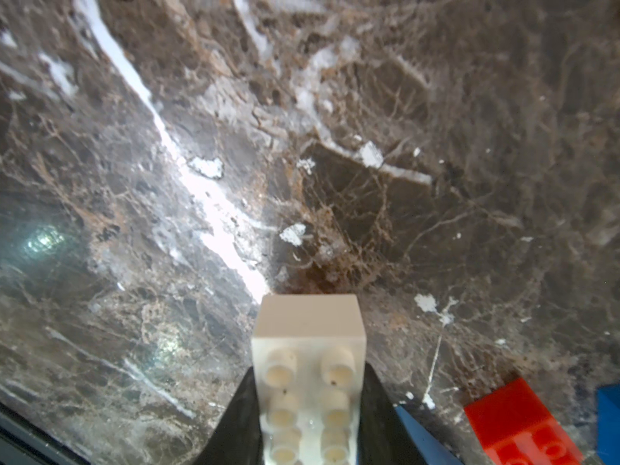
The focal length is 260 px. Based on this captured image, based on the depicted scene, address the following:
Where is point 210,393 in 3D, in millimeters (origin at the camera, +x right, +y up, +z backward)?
(-52, -78, -136)

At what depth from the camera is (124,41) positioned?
3.25 inches

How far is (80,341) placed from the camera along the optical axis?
12.7 centimetres

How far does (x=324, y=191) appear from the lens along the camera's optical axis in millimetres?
97

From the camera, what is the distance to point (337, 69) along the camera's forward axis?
0.274ft

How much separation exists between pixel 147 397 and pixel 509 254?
185mm

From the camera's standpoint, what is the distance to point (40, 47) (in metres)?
0.084

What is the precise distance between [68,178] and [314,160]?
0.094 metres

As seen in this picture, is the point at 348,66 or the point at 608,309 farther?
the point at 608,309

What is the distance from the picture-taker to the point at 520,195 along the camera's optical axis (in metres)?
0.095

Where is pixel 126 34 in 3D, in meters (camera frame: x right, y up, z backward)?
(-0.058, 0.058, -0.082)

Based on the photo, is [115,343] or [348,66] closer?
[348,66]

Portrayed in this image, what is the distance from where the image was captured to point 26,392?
0.141 meters

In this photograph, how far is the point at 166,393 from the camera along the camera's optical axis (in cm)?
13.7

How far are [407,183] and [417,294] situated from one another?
45 mm

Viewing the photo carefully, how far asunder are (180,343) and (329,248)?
3.33 inches

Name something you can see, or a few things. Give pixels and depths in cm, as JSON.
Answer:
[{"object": "white brick", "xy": [309, 322], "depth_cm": 7.7}]

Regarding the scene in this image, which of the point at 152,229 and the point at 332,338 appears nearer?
the point at 332,338
